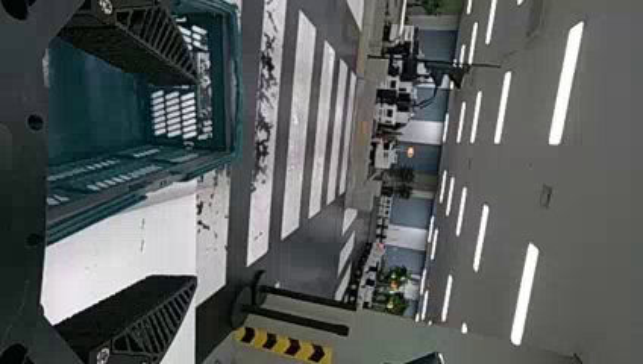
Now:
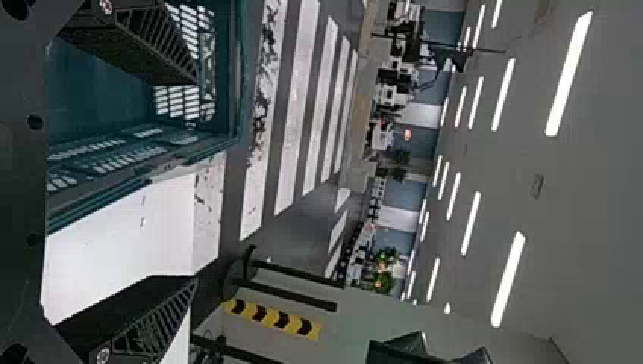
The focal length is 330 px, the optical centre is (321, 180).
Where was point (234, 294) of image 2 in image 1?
[243, 322]
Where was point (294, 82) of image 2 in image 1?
[295, 106]
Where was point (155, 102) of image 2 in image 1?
[152, 123]
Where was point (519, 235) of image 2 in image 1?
[532, 248]
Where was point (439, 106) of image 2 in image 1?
[440, 123]
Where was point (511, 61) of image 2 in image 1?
[508, 74]
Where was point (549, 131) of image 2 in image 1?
[553, 139]
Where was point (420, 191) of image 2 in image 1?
[427, 208]
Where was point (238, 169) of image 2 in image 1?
[243, 194]
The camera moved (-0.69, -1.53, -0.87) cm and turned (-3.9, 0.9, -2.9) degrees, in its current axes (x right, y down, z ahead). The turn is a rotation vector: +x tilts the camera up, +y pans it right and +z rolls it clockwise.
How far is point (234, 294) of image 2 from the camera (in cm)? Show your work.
Same point in image 1: (243, 322)
Lens distortion: small
Without the rotation = (243, 322) rotated by (3.9, -0.9, 2.9) degrees = (233, 292)
Parallax in y = 292 - 294 = -2 px, too small to triangulate
Depth ≈ 269.1 cm
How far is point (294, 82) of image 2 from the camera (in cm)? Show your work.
Same point in image 1: (295, 106)
Lens distortion: small
Without the rotation = (295, 106) rotated by (3.9, -0.9, 2.9) degrees = (294, 81)
Parallax in y = 81 - 82 = -1 px, too small to triangulate
Depth ≈ 319.4 cm
